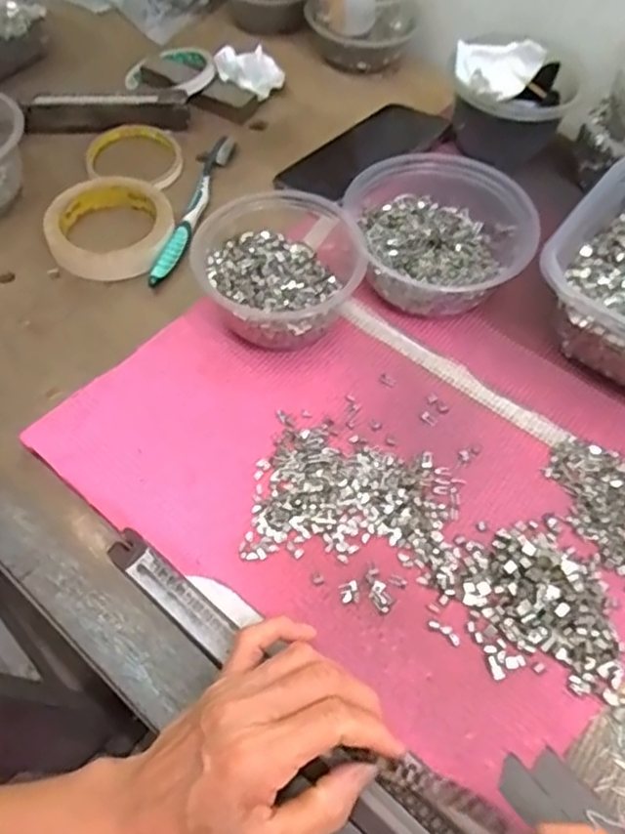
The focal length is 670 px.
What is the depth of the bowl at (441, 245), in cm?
49.2
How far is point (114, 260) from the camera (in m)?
0.526
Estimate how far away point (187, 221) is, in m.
0.549
